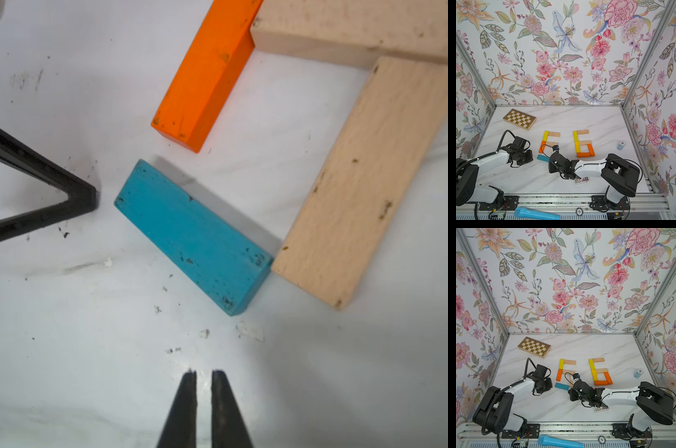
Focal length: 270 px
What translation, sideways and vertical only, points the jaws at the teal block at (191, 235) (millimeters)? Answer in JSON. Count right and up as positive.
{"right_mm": -6, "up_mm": 29}

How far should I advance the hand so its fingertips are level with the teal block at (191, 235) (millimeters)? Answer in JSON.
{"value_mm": 53}

